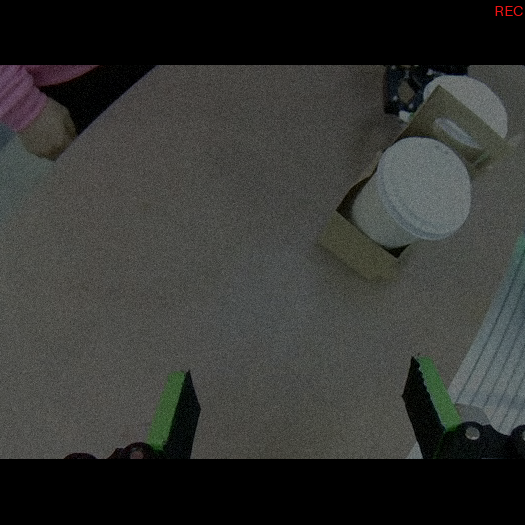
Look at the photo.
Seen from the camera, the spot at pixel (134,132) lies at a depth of 0.480 m.
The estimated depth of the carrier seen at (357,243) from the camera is 0.371 m.
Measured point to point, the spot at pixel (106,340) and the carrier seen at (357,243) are 0.308 m apart.
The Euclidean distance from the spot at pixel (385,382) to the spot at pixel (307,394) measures 0.097 m.
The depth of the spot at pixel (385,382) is 0.406 m.
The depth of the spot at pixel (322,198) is 0.465 m.
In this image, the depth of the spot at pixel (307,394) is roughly 0.399 m.
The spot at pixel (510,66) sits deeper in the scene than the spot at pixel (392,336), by 0.165 m.
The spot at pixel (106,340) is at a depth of 0.404 m.
